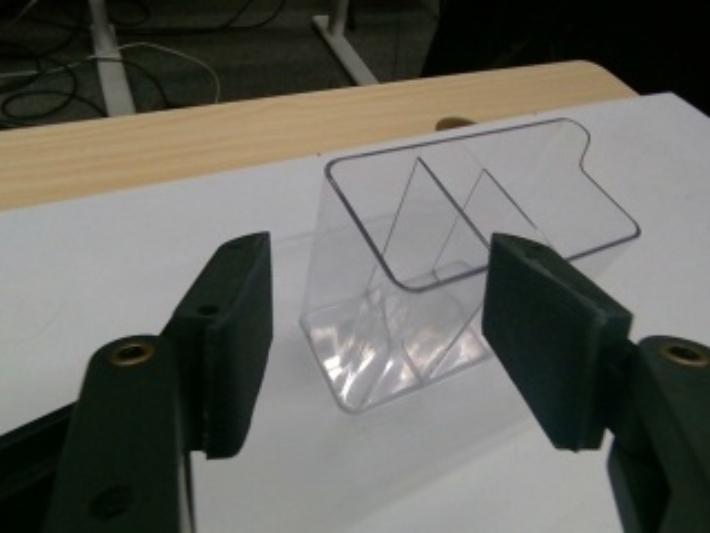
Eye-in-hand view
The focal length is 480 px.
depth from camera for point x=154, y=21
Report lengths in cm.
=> 155.5 cm
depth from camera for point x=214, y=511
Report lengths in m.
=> 0.188 m
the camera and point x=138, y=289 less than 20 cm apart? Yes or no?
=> no
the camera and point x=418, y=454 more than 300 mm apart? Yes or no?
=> no
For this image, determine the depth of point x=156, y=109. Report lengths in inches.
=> 50.9 in
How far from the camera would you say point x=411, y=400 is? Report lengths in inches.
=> 9.1 in
